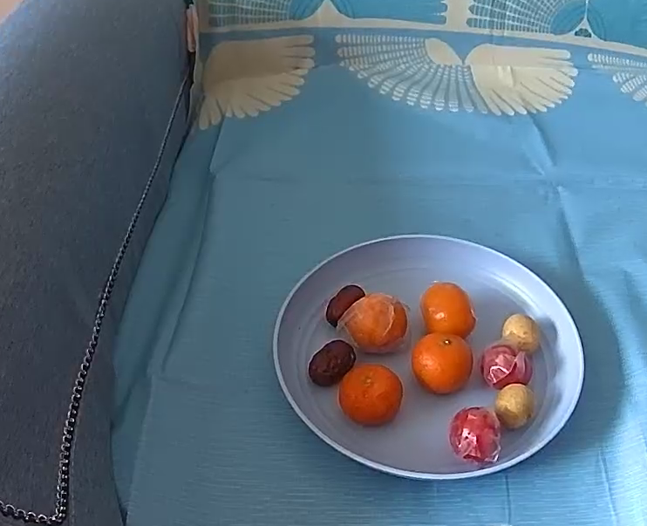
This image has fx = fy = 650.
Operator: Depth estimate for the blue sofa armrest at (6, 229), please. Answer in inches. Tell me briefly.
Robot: 13.4 inches.
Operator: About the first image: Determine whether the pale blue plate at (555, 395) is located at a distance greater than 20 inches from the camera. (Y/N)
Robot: N
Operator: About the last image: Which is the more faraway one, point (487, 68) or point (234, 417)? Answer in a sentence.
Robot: I think point (487, 68).
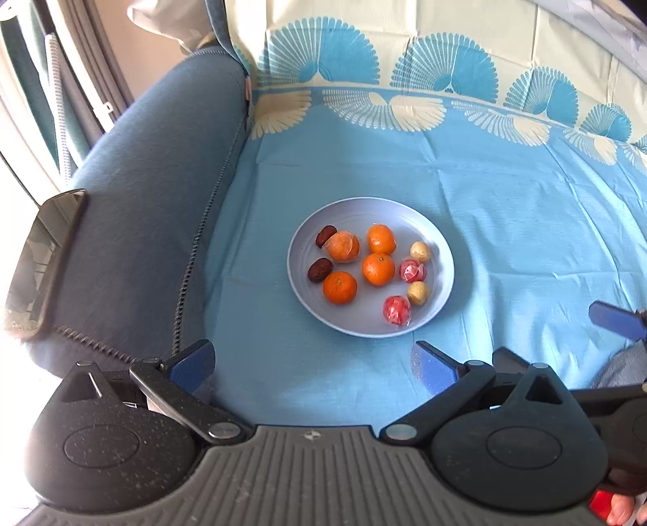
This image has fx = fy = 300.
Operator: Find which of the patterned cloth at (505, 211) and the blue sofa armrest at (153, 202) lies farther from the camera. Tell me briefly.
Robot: The patterned cloth, I'd say.
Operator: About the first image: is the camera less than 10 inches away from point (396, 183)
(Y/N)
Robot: N
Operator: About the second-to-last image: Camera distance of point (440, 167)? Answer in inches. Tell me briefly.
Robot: Estimated at 22.8 inches.
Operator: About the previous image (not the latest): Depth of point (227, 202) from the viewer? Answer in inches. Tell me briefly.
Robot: About 21.4 inches.
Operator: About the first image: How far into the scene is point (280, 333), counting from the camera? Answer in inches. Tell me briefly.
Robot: 16.2 inches from the camera.
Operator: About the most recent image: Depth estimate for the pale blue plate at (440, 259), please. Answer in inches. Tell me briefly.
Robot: 13.7 inches from the camera.
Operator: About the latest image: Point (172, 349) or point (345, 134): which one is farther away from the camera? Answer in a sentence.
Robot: Point (345, 134) is further away.
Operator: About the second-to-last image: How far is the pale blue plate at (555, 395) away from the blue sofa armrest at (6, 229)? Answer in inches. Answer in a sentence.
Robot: They're about 13.6 inches apart.
